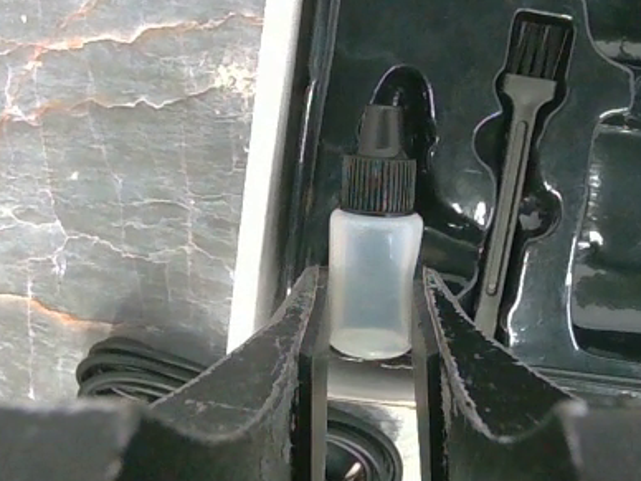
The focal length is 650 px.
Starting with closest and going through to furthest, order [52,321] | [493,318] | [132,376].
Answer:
1. [493,318]
2. [132,376]
3. [52,321]

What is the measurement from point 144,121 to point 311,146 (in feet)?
0.262

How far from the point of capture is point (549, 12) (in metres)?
0.143

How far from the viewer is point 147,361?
0.209 m

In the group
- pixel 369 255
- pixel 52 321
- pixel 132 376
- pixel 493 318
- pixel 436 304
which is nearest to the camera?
pixel 436 304

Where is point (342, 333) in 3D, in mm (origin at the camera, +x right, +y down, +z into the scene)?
(5, 21, 148)

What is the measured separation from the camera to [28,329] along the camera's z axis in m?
0.230

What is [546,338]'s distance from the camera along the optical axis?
0.529 feet

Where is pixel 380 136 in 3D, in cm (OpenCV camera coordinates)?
(1.3, -2.2, 13.5)

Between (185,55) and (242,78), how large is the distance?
0.062ft

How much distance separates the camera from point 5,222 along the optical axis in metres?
0.222

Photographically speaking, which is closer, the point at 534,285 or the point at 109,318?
the point at 534,285

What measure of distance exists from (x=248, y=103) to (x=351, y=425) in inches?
4.32

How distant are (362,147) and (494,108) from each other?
3.6cm

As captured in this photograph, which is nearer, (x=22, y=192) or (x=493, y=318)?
(x=493, y=318)

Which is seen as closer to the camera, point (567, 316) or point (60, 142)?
point (567, 316)

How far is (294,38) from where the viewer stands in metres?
0.145

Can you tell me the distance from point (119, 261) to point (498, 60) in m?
0.140

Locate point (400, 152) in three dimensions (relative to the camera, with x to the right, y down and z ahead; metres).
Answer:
(0.017, -0.019, 0.137)

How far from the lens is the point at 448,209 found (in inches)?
6.14

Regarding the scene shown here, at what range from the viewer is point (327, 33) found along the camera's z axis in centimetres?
14.5

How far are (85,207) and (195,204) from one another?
0.036 metres

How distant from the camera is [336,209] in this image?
144 millimetres
